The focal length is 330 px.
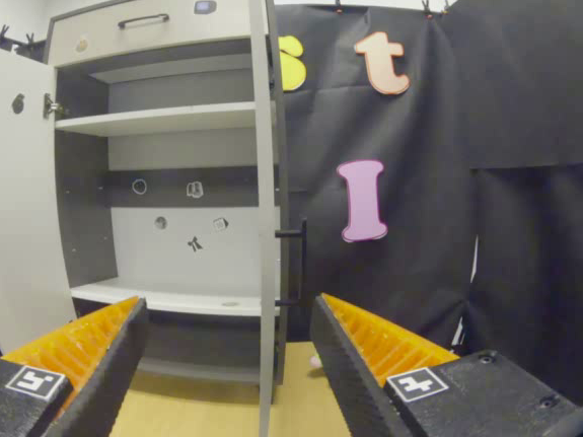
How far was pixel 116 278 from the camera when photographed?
906mm

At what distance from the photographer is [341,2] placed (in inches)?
40.91

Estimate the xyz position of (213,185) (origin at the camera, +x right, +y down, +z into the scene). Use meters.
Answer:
(-0.224, -0.108, 0.912)

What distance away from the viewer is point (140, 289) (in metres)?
0.803

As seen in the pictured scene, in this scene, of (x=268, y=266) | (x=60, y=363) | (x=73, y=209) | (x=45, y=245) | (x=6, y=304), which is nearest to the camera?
(x=60, y=363)

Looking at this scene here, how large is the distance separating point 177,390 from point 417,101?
132.2cm

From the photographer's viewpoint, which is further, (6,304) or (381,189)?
(381,189)

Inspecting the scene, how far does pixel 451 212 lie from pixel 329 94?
670 millimetres

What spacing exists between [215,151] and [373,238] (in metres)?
0.658

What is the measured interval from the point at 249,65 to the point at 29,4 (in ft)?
6.013

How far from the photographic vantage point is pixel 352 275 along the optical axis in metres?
1.178

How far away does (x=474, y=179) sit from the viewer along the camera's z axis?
1.084 m

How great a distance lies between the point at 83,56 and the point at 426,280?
1.361 meters

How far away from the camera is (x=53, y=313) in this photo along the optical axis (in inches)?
21.94

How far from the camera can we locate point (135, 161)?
85.9 cm

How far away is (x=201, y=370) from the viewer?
69.1cm

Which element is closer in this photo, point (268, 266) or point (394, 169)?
point (268, 266)

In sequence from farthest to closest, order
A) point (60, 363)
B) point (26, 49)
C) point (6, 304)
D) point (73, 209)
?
1. point (26, 49)
2. point (73, 209)
3. point (6, 304)
4. point (60, 363)

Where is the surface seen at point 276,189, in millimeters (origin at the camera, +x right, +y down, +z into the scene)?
(-26, -57, 560)

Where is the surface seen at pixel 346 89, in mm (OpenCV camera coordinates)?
(212, -509, 1068)

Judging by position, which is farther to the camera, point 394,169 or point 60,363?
point 394,169

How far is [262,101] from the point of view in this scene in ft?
0.971

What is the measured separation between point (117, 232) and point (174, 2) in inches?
30.46
